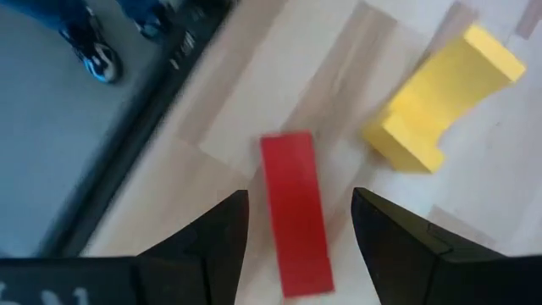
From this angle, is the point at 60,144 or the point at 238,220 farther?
the point at 60,144

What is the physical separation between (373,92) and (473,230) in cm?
8.6

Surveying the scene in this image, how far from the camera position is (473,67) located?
11.8 centimetres

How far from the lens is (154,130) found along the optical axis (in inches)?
5.60

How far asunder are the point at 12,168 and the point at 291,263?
15.2cm

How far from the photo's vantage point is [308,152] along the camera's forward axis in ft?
0.42

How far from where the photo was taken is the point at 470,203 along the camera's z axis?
0.452ft

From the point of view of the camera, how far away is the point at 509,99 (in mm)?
140

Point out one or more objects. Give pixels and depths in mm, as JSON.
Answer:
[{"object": "red brick", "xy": [295, 215], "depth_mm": 127}, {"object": "yellow arch block", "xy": [440, 93], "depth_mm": 131}]

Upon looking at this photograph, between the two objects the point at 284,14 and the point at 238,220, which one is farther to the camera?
the point at 284,14

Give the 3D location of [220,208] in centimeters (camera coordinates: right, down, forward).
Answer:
(-1.7, 1.7, 8.6)

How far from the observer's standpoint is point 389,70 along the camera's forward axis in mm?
142

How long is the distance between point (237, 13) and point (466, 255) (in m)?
0.14

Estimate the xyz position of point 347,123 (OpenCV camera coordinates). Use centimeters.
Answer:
(3.8, -1.6, 14.1)

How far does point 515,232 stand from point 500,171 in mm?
31

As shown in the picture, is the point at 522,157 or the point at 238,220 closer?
the point at 238,220

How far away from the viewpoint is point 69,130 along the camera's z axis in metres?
0.14

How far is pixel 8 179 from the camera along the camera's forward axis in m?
0.14
